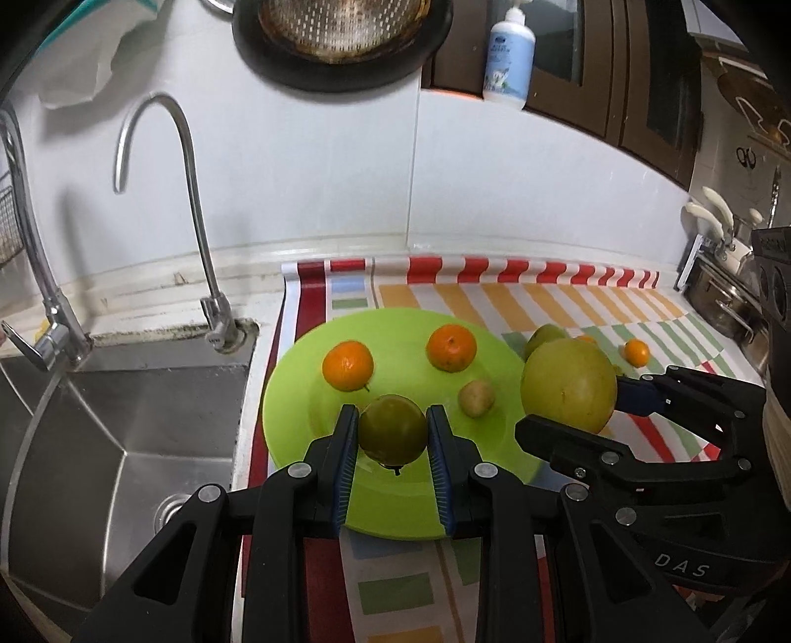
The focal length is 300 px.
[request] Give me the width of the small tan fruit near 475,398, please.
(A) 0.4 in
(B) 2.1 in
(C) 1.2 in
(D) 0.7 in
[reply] C
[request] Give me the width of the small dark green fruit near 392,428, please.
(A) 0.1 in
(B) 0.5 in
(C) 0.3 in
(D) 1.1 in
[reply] D
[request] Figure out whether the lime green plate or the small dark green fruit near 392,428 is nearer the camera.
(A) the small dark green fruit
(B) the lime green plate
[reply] A
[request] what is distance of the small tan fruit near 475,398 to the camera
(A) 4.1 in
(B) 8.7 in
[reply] B
